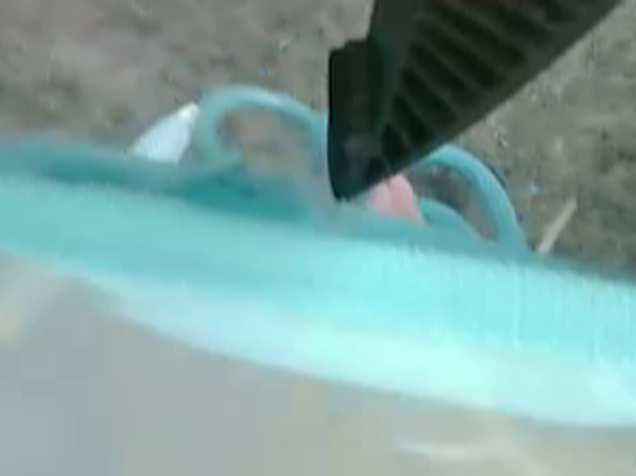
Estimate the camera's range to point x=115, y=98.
24.0 centimeters
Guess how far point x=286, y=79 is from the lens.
24.6 centimeters
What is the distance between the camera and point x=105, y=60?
24.5 centimeters
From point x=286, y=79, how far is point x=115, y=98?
4.3 centimeters
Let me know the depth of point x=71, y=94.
24.0 centimeters
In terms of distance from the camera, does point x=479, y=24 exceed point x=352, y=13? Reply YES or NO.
NO
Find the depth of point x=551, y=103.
25.0 centimeters
